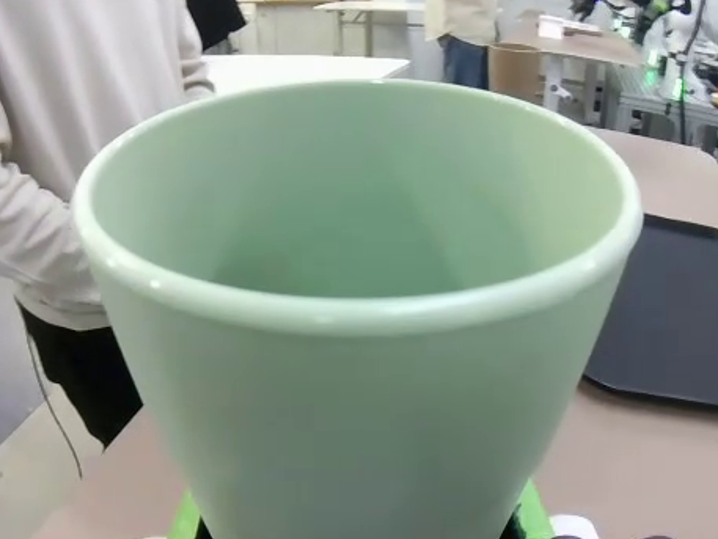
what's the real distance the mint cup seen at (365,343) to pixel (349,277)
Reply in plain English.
approx 69 millimetres
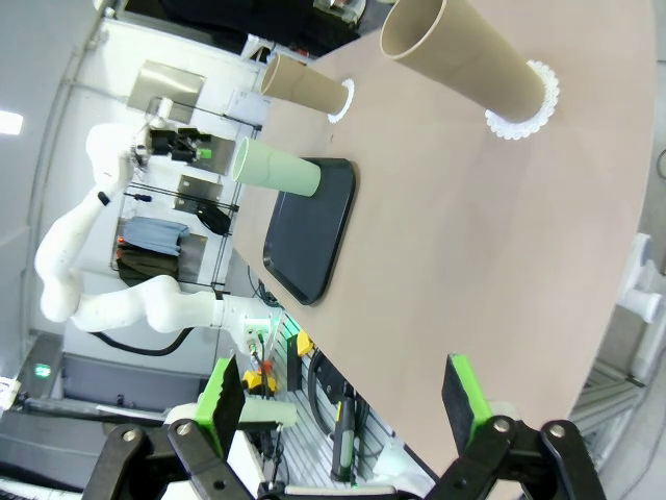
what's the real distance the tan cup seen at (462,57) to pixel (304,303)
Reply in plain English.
approx 482 millimetres
